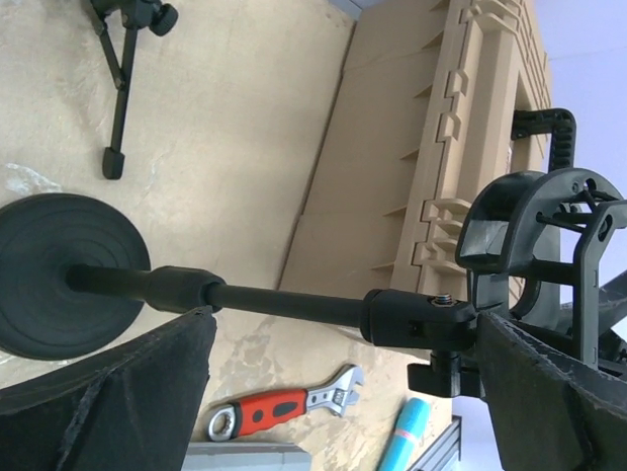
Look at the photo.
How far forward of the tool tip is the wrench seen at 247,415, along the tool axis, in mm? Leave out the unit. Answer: 76
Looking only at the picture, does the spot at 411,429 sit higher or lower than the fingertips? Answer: lower
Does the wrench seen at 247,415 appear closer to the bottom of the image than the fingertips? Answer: yes
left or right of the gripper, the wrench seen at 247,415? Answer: left
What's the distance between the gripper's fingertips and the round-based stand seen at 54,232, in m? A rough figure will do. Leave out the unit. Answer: 0.24
